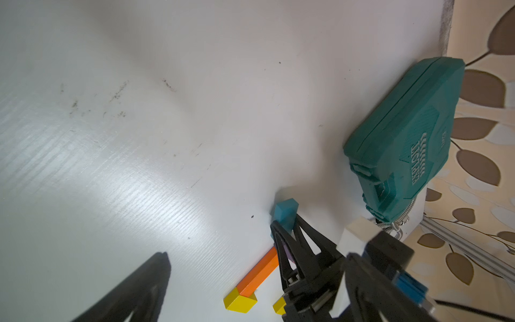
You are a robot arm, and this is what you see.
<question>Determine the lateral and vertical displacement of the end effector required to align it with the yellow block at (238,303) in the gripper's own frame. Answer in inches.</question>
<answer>1.2 in to the left / 9.7 in down</answer>
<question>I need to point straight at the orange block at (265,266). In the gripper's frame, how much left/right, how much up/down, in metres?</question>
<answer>0.014 m to the right / 0.190 m down</answer>
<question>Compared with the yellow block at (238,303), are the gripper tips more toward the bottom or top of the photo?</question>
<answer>top</answer>
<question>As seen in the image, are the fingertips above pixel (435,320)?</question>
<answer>yes</answer>
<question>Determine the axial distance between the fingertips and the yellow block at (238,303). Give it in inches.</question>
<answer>4.1 in</answer>
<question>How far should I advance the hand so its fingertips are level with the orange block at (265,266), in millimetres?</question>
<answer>126 mm</answer>
